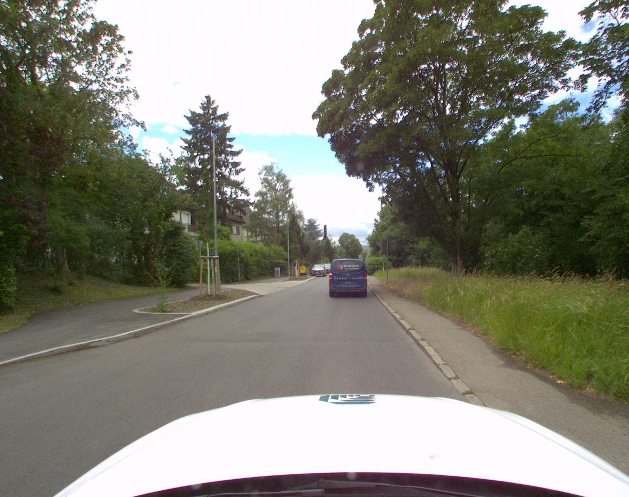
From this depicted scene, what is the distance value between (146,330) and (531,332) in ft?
26.4

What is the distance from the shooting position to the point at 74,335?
775 cm

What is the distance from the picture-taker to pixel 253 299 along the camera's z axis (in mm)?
15900

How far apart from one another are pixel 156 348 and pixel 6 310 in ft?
23.6

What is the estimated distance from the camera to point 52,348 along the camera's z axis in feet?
21.4

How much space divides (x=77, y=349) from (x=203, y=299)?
777cm

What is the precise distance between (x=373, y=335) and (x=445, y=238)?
14.3 metres

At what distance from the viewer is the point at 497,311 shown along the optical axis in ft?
21.5

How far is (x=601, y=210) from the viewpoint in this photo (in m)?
11.5

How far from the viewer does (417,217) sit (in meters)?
19.9

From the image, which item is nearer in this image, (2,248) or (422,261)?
(2,248)

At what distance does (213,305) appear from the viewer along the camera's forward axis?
12822 mm

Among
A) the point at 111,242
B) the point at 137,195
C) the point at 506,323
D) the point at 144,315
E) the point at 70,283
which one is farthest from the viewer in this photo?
the point at 137,195

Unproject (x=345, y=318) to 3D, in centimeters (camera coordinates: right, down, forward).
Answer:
(93, 199, 967)

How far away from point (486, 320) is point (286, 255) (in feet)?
127

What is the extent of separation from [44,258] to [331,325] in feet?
47.3

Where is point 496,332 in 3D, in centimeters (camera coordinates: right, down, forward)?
(330, 149, 585)

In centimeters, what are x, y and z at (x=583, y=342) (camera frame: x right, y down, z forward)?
(363, 124, 427)

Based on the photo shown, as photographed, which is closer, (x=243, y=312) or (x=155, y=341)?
(x=155, y=341)

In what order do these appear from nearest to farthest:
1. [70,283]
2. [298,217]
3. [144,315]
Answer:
[144,315] < [70,283] < [298,217]

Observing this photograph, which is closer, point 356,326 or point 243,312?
point 356,326

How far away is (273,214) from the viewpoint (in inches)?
2119

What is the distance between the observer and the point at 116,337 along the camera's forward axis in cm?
741
